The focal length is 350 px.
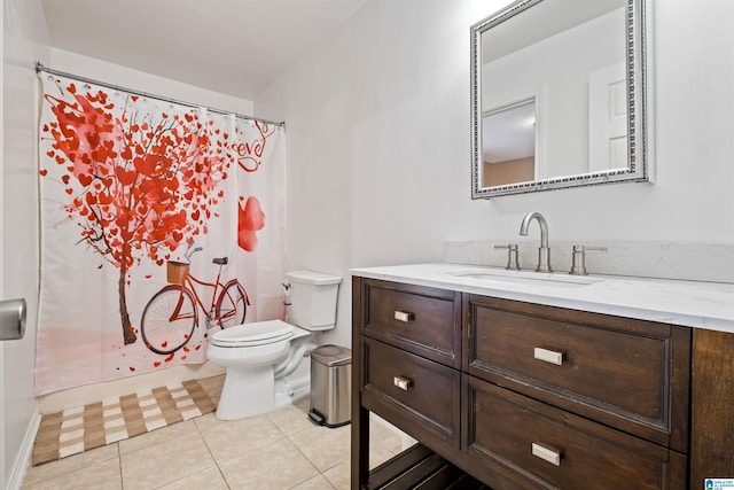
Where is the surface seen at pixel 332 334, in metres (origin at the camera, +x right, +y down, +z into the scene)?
(-0.24, 0.63, 2.43)

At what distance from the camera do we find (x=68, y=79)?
82.7 inches

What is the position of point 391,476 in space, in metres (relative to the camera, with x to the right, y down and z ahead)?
(0.09, 0.88, 1.32)

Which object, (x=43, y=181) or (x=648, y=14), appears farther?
(x=43, y=181)

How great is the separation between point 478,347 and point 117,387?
254 centimetres

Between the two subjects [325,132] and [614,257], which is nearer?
[614,257]

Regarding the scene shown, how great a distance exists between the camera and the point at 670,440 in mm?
610

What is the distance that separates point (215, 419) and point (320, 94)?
88.1 inches

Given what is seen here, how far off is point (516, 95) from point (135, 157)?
91.7 inches

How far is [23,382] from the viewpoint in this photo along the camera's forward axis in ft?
5.66

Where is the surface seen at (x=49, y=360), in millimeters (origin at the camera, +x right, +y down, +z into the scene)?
(-1898, 693, 2080)

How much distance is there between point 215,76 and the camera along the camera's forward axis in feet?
9.75

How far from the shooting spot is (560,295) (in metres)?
0.75

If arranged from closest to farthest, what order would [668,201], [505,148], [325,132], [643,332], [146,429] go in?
[643,332] < [668,201] < [505,148] < [146,429] < [325,132]

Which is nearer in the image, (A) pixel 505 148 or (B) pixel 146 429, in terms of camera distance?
(A) pixel 505 148

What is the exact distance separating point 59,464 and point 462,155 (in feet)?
7.87

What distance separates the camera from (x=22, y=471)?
5.07ft

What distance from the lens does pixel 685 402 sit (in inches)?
23.3

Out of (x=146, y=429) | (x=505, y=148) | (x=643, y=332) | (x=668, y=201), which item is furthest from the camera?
(x=146, y=429)

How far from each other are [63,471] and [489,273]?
2.11m

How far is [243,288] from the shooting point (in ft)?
9.02

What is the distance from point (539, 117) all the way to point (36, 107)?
2654 mm

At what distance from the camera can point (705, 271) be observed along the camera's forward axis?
0.96 metres
